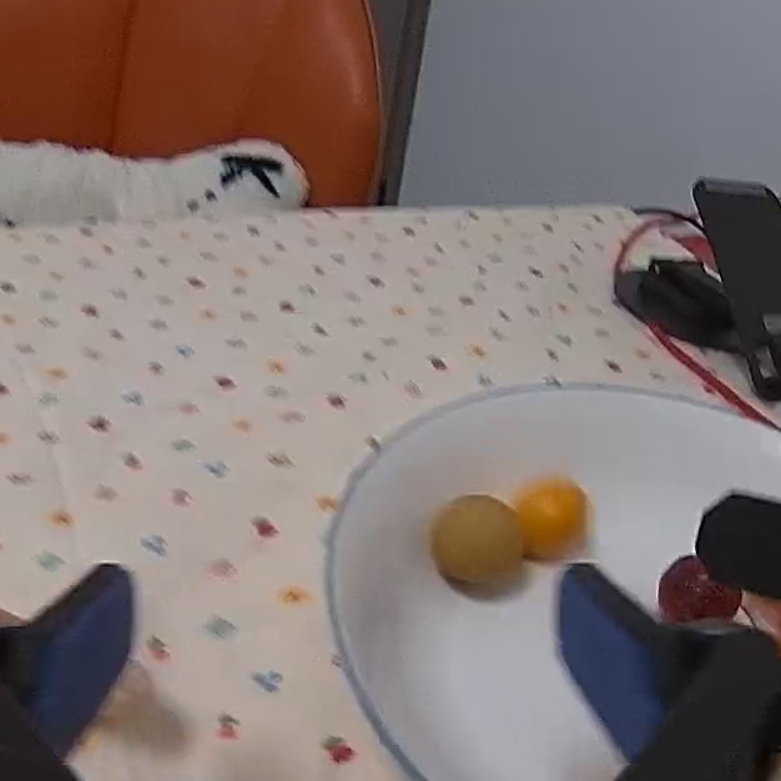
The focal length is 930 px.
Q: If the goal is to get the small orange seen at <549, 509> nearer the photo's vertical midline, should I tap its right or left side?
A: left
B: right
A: B
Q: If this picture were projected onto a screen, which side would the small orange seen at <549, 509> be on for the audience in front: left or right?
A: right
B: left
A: A
